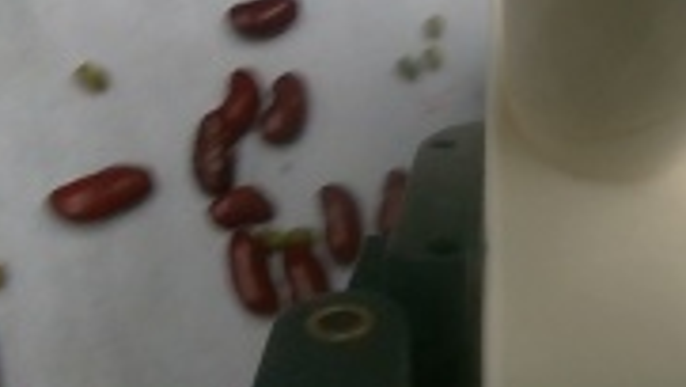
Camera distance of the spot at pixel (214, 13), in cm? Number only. 17.6
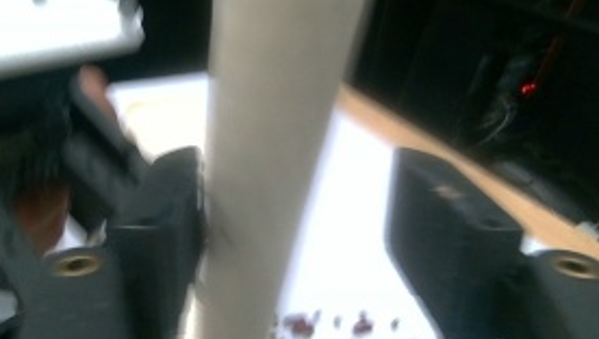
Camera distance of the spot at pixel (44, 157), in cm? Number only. 15.6
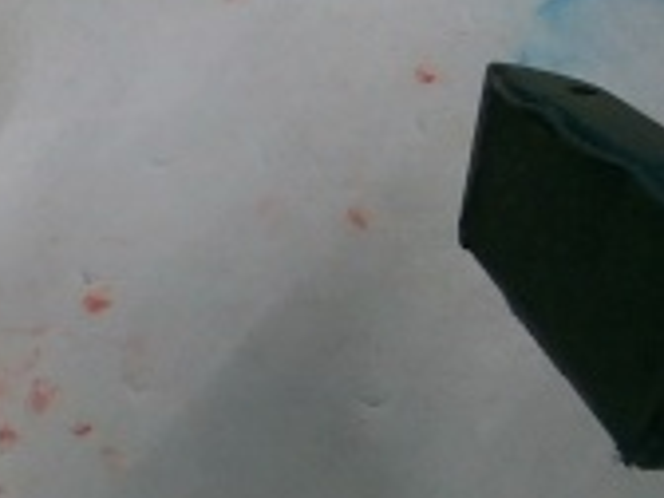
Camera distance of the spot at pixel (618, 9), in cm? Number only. 15.7
